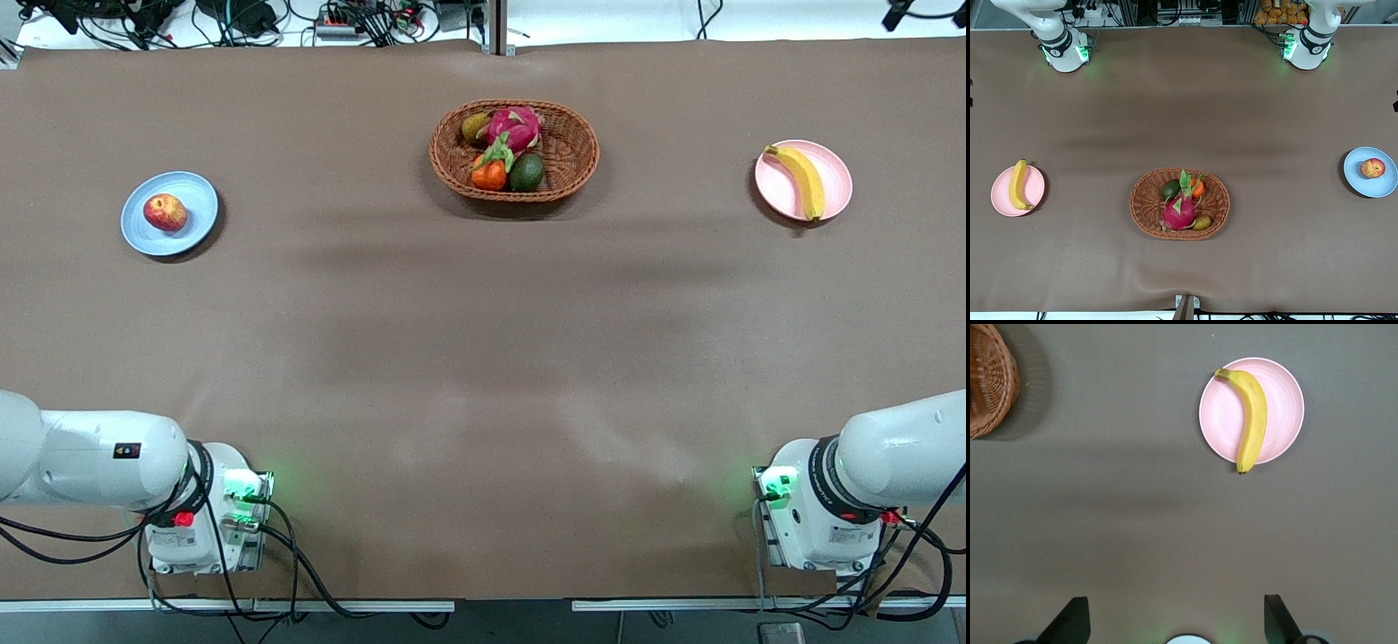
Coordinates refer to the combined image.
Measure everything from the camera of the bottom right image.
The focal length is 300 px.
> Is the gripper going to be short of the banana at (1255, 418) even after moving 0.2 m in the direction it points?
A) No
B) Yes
B
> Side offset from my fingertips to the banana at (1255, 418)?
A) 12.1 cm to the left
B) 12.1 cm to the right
B
